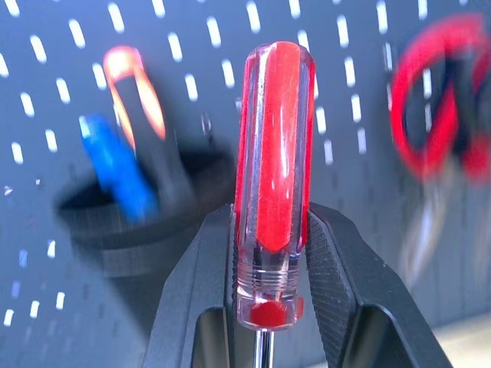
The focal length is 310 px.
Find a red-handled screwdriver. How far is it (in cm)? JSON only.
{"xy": [277, 115], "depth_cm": 9.2}
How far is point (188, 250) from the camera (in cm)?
7.4
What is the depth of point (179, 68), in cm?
18.3
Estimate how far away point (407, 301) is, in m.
0.060
